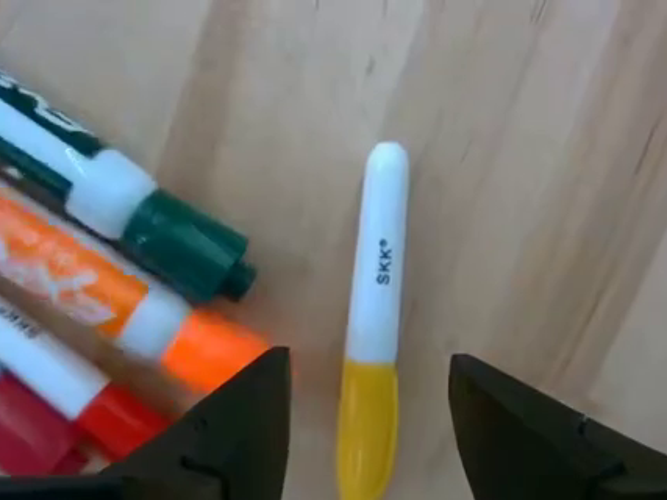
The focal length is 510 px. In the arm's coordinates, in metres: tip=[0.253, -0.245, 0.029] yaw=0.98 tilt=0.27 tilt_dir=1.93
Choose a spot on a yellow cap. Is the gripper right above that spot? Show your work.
Yellow cap: pixel (367, 430)
Spot straight below the gripper: (362, 359)
Gap right in the image ≈ 0.001 m
Gap up in the image ≈ -0.017 m
Image right, in the arm's axes = (cos(yaw), sin(yaw)) = (cos(0.98), sin(0.98)) = (0.557, 0.830)
Image up, in the arm's axes = (-sin(yaw), cos(yaw)) = (-0.830, 0.557)
Move = gap right × image right + gap up × image up = 0.001 × (0.557, 0.830) + (-0.017) × (-0.830, 0.557) = (0.015, -0.009) m
New position = tip + move = (0.253, -0.245) + (0.015, -0.009) = (0.268, -0.254) m
Length of the move = √(0.015² + (-0.009)²) = 0.017 m
Lined up (within 0.02 m)? 0.017 < 0.02, so yes
